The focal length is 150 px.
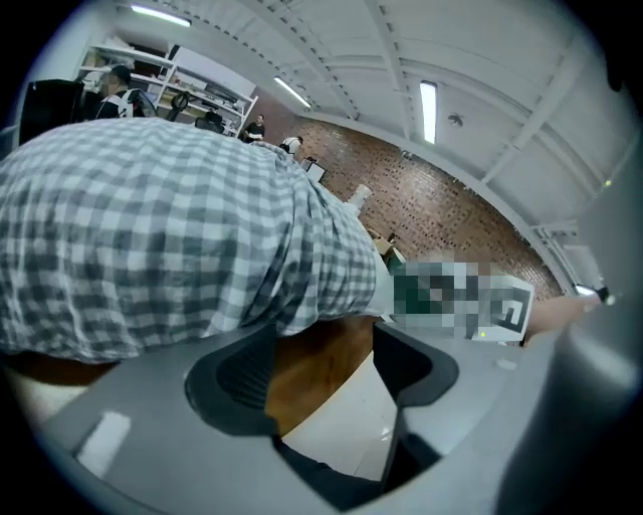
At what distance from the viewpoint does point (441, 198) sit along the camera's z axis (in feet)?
8.158

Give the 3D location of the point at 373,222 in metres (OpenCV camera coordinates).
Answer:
(1.051, -0.599, 3.035)

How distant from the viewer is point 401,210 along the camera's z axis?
110.86 inches

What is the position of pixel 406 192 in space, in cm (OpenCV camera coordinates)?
(170.4, -120.1, 275.0)

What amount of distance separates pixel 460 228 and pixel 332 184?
2.881 m

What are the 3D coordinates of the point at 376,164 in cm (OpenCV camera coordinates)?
(115.7, -188.0, 291.5)

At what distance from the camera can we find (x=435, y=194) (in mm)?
2528

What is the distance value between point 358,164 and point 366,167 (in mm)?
197

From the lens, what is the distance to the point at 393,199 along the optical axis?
2854mm

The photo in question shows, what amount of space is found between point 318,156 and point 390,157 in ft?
5.455

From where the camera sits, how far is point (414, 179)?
266.5cm

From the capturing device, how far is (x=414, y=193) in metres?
2.690

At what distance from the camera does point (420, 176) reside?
8.565 ft

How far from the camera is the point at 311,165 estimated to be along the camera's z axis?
312.2 centimetres

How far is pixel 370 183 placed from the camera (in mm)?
2995

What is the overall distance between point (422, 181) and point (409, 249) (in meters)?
1.438

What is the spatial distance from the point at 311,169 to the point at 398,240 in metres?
2.413

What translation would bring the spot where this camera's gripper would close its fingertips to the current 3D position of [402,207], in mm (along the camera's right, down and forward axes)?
(1603, -941, 2691)

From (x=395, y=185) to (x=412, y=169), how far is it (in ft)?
1.718
